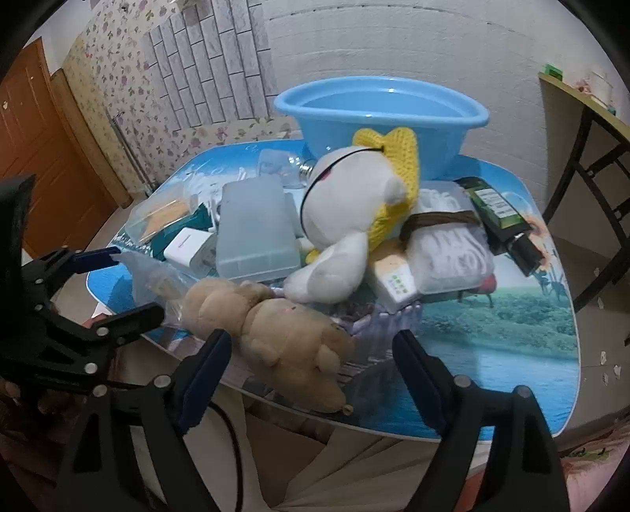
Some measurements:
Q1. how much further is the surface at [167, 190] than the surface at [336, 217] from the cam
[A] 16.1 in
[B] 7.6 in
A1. [B]

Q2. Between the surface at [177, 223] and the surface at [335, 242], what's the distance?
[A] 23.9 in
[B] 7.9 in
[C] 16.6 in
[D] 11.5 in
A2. [B]

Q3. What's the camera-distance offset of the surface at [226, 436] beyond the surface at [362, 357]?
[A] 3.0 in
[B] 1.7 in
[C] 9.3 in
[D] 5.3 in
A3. [B]

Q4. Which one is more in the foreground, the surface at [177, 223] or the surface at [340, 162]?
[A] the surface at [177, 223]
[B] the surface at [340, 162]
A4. [B]

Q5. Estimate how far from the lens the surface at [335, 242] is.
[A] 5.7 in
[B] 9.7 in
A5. [A]

